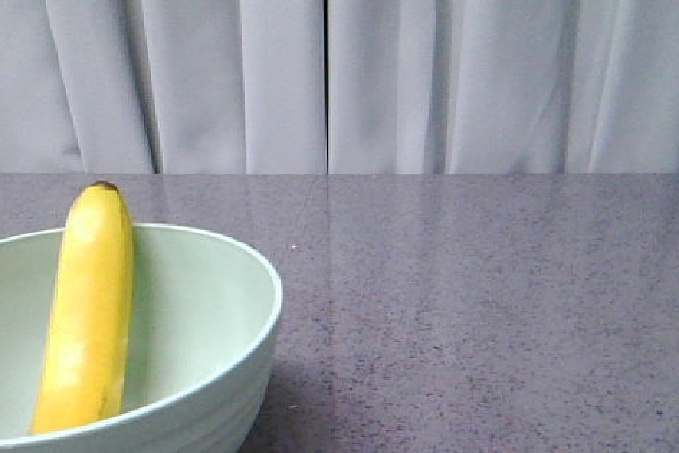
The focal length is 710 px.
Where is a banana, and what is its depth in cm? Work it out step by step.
Pixel: (82, 380)
Edge pixels: (52, 305), (130, 318)
Apparent size = √((130 - 52)² + (318 - 305)²) = 79 px
True size ≈ 4.0 cm
Depth = focal length · true size / apparent size = 710 · 4.0 / 79 = 35.9 cm
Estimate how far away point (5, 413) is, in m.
0.383
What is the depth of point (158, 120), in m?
0.782
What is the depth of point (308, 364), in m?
0.450
